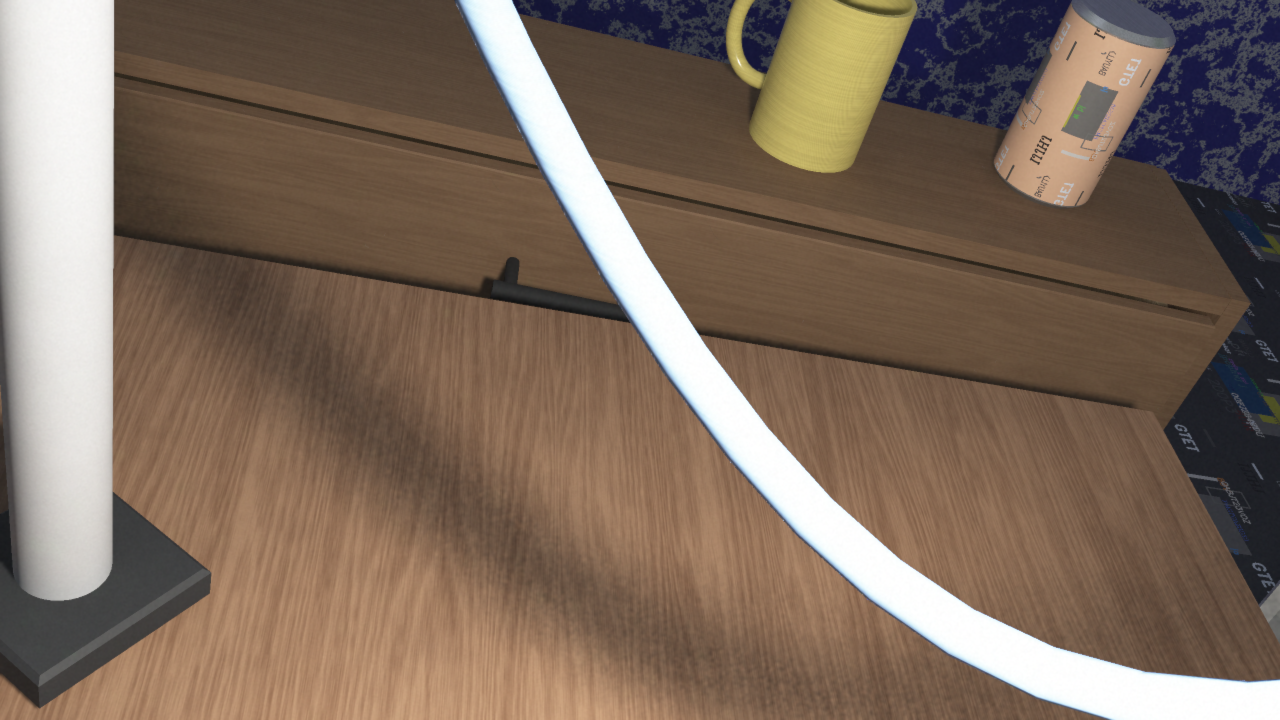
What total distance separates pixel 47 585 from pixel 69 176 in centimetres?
15.4

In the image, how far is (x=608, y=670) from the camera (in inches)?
18.22

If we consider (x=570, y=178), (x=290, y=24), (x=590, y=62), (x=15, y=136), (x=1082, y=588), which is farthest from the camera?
(x=590, y=62)

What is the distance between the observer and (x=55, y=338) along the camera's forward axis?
344mm

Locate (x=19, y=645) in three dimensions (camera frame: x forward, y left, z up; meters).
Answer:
(0.394, 0.191, -0.088)

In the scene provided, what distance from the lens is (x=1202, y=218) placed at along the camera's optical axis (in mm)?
2536

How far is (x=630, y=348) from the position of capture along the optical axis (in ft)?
2.007

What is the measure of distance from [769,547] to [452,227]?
1.004ft

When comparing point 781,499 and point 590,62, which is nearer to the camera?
point 781,499

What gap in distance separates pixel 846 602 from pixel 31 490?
30.4 cm

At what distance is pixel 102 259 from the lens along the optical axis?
33.9cm

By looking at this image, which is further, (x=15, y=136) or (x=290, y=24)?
(x=290, y=24)

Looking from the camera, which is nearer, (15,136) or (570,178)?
(570,178)

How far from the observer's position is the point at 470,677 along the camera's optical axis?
0.445m

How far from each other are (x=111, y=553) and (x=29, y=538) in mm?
32

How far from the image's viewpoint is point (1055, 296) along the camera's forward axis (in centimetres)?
77.6

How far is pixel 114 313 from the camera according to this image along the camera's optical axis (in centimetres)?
54.0

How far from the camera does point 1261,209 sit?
2.644 meters

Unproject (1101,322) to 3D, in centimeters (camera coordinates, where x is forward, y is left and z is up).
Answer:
(78.8, -28.3, 2.3)

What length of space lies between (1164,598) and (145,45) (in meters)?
0.586

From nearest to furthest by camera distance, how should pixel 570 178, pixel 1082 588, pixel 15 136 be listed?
pixel 570 178 < pixel 15 136 < pixel 1082 588

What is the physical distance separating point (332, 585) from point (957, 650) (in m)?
0.292

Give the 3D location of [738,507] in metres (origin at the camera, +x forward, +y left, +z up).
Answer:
(0.546, -0.042, -0.063)
